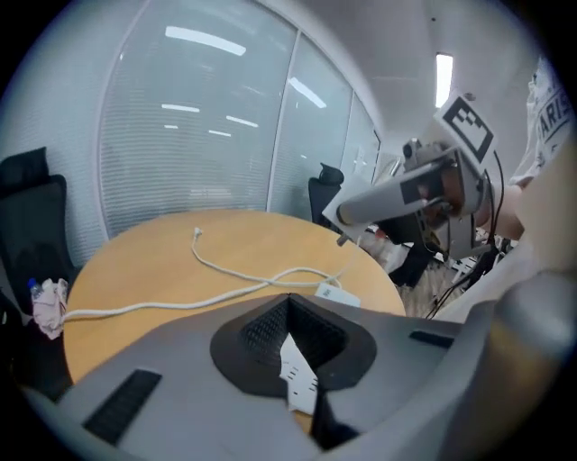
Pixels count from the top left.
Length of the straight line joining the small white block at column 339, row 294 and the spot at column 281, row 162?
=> Approximately 39.9 in.
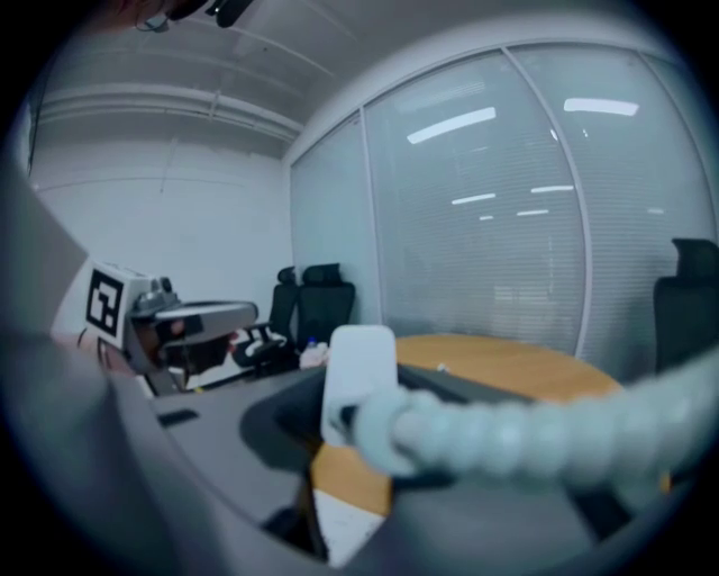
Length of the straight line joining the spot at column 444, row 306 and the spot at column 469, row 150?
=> Approximately 31.7 in.
